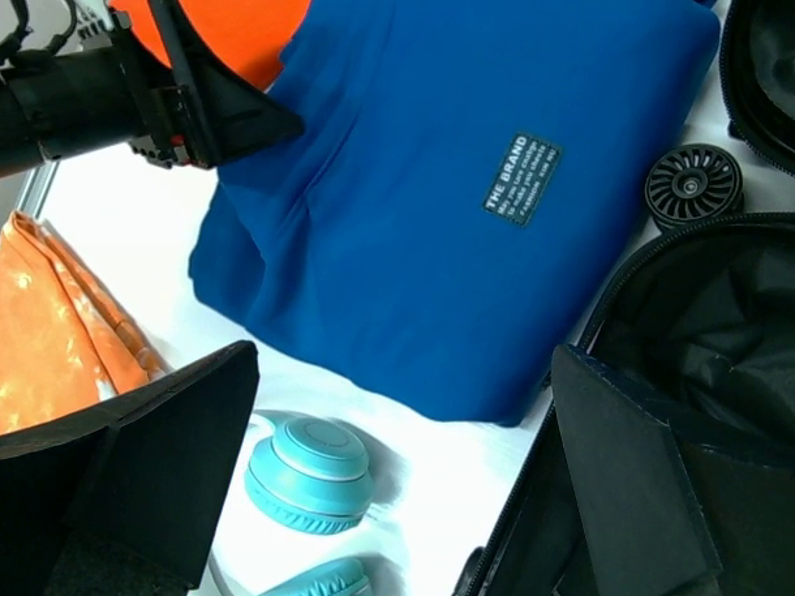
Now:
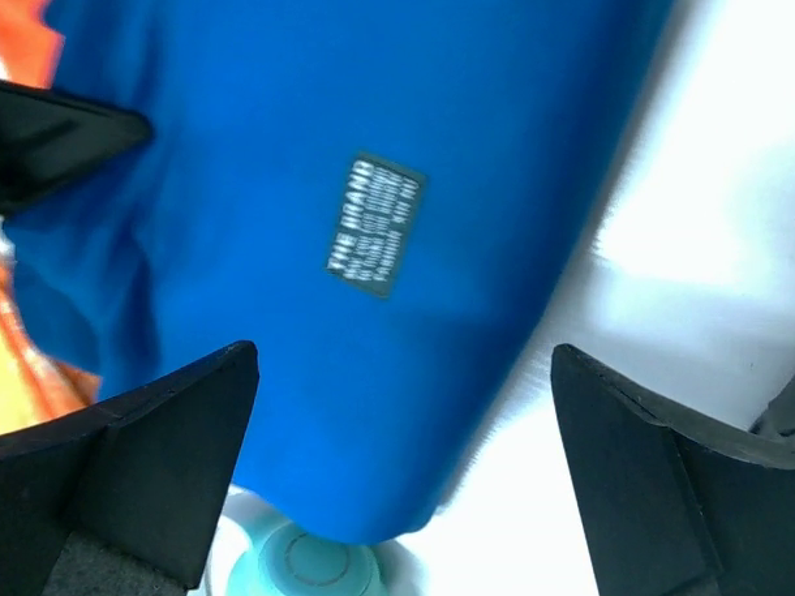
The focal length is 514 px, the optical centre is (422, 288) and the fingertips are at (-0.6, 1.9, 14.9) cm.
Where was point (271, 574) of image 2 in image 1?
[293, 435]
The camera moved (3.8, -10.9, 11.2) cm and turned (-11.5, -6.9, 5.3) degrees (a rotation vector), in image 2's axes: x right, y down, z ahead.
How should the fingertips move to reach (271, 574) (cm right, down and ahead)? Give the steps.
Same point in image 1: (293, 435)
Lens distortion: small
Corrected for the turn = (293, 435) rotated by (11.5, 6.9, -5.3) degrees = (369, 334)
Shift in y = 334 - 574 = -240 px
Pixels from centre = 334 - 288 = 46 px
Depth = (focal length × move down - pixels from centre × move ahead) / shift = (514 × (-10.9) - 46 × 11.2) / (-240) = (-5602.6 - 515.2) / (-240) = -6117.8 / (-240) = 25.5 cm
Right of the camera ≈ -7.6 cm
Down from the camera ≈ 14.4 cm
From the fingertips = (right, down, depth) - fingertips = (-7.6, 14.4, 25.5) - (-0.6, 1.9, 14.9) = (-7.0, 12.5, 10.6) cm
Between the fingers? no
